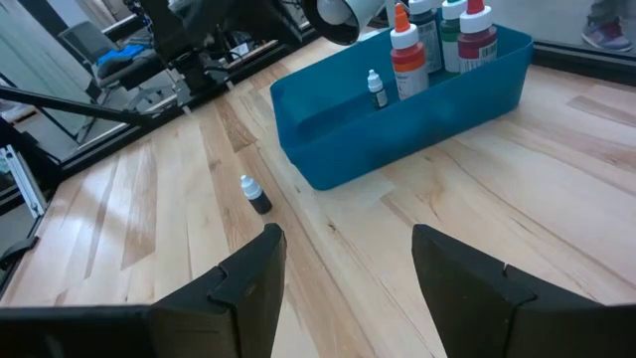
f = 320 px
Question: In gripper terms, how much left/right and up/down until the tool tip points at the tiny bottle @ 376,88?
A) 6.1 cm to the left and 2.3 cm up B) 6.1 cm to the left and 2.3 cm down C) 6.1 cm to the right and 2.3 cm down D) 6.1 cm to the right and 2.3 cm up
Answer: D

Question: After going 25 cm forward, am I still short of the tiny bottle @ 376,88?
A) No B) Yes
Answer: B

